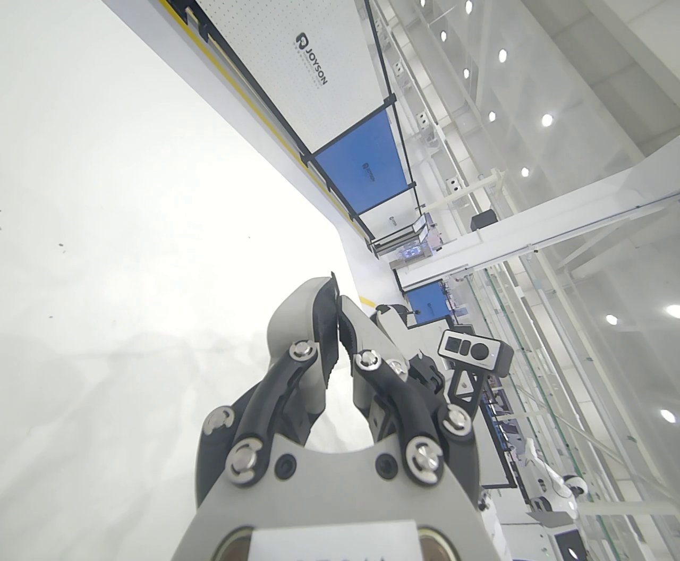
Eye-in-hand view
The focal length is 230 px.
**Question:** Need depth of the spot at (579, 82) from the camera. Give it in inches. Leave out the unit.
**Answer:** 95.7

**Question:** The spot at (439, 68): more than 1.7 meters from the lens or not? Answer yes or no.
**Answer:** Yes

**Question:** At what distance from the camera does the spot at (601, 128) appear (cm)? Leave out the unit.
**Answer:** 238.5

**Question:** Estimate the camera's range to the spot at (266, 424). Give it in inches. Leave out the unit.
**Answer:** 2.6

